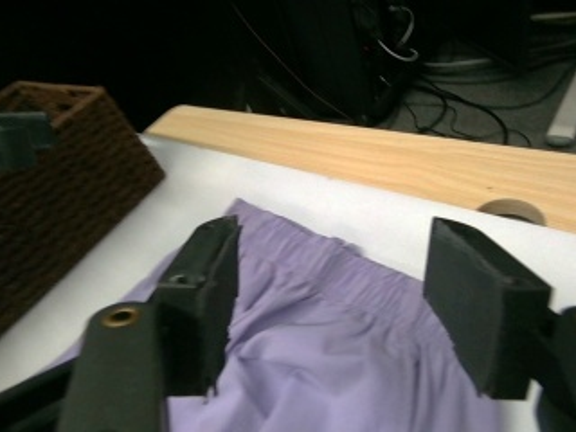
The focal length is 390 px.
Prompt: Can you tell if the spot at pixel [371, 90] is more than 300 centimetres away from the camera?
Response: No

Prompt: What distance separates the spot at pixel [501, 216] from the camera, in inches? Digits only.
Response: 11.6

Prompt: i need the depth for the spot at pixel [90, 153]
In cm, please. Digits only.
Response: 40.0

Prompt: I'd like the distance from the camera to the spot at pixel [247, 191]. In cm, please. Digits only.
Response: 39.3

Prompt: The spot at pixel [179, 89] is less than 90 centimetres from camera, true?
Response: No

